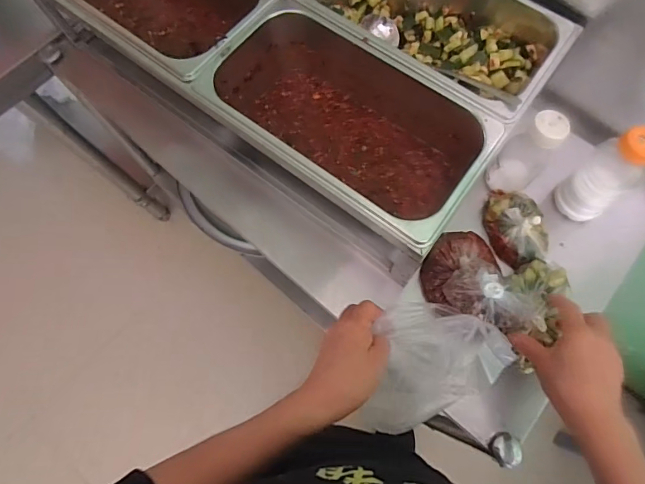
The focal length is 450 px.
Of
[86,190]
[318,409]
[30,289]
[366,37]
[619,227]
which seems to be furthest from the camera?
[86,190]

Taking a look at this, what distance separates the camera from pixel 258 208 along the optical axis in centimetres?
66.4

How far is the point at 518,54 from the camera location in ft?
1.789

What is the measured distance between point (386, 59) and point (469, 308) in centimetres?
30.6

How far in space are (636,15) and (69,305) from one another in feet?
5.143

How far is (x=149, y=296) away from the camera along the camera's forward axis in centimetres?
149.5

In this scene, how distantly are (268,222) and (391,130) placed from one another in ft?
0.724

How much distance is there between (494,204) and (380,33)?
29.5 cm

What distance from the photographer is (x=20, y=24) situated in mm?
858

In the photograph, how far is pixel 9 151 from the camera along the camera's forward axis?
1.230 metres

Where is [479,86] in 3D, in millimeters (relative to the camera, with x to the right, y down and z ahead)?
(192, -190, 518)

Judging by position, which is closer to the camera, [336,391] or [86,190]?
[336,391]

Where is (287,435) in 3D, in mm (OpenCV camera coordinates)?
(-28, 161, 395)

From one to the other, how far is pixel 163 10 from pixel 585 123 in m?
0.669

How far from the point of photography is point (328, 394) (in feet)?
1.367

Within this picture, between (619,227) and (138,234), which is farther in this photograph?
(138,234)

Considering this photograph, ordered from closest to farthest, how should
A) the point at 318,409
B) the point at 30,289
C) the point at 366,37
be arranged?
the point at 318,409, the point at 366,37, the point at 30,289

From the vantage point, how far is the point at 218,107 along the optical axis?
49.1 cm

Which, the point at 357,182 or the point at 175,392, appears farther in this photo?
the point at 175,392

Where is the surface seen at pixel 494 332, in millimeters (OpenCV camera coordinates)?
(175, 90, 452)

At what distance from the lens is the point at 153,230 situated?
1.431 meters

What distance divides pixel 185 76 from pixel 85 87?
32.2cm

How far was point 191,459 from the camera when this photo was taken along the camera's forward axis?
373 millimetres
